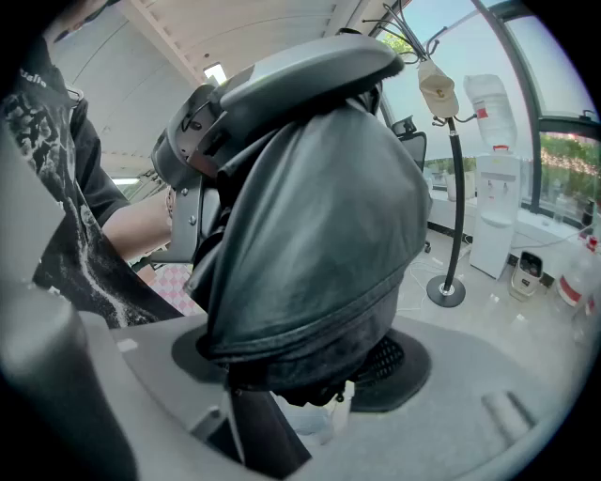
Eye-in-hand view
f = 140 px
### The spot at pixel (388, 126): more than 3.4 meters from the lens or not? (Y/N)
N

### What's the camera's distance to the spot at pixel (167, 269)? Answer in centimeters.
97.0 centimeters

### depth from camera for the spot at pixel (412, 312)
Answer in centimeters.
71.3 centimeters

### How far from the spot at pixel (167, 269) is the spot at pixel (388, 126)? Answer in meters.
3.069 meters

